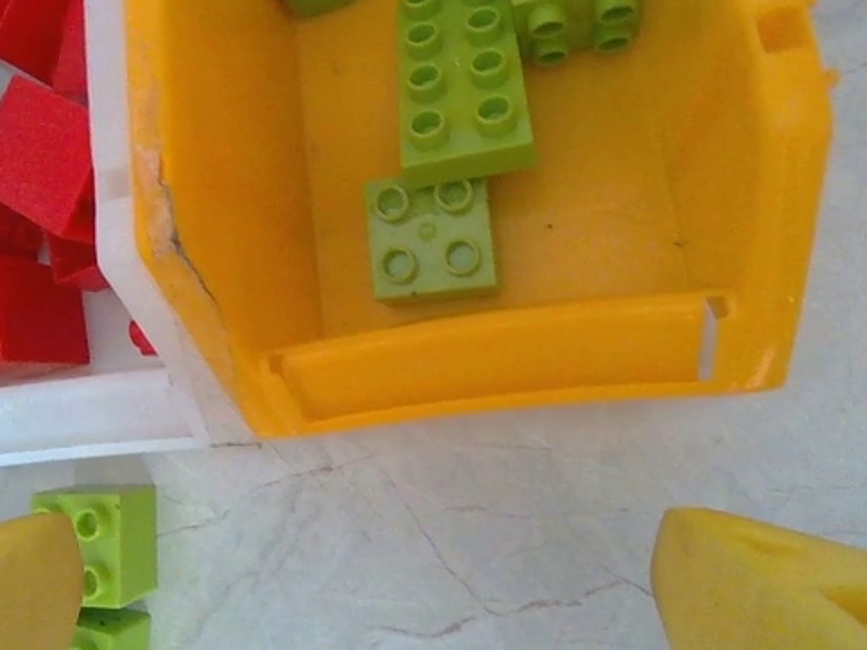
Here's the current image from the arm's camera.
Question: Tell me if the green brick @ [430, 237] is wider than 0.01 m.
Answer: yes

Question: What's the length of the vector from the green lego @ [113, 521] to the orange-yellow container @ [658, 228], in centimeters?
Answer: 17.0 cm

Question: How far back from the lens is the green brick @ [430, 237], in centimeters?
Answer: 17.8 cm

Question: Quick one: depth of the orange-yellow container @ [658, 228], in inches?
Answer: 7.1 in

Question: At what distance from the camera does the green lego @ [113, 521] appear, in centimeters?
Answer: 20.1 cm

